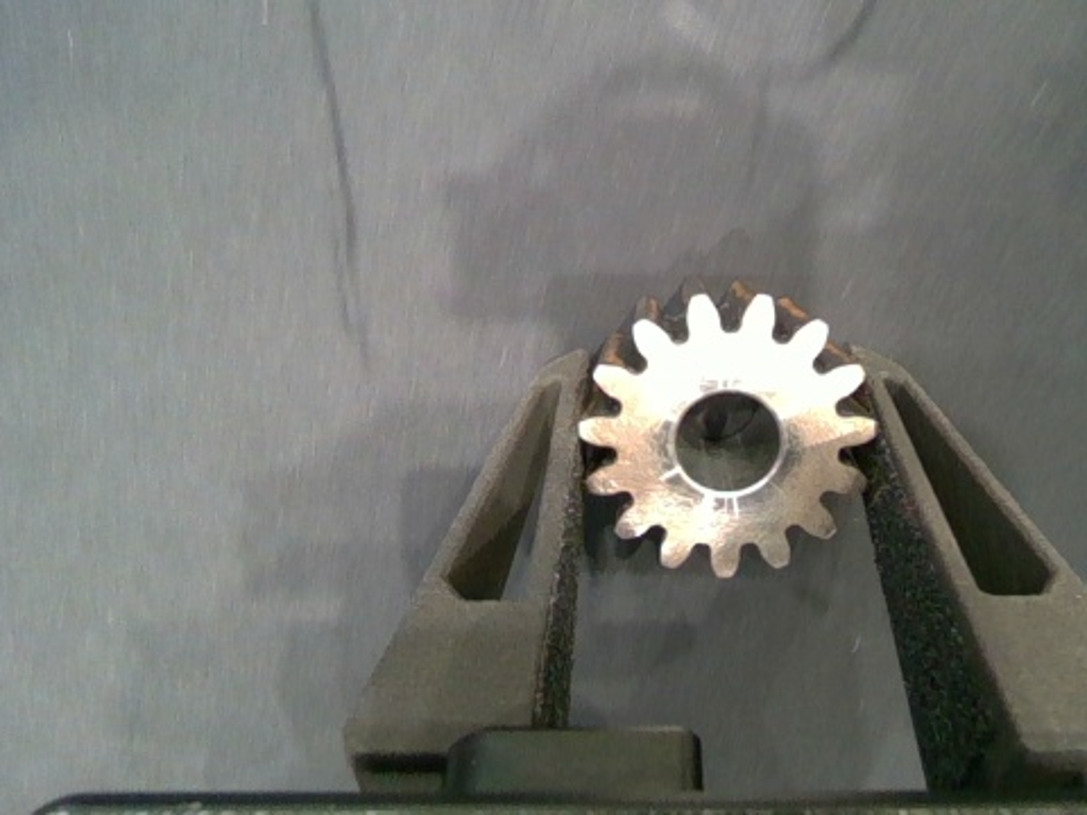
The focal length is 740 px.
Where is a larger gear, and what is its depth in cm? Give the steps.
Pixel: (714, 374)
Edges: (700, 544), (759, 295)
Apparent size = sqrt((759 - 700)^2 + (544 - 295)^2) = 256 px
Actual size ≈ 3.6 cm
Depth = focal length * actual size / apparent size = 740 * 3.6 / 256 = 10.4 cm
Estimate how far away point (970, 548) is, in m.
0.090
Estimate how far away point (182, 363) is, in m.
0.125
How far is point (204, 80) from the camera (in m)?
0.113
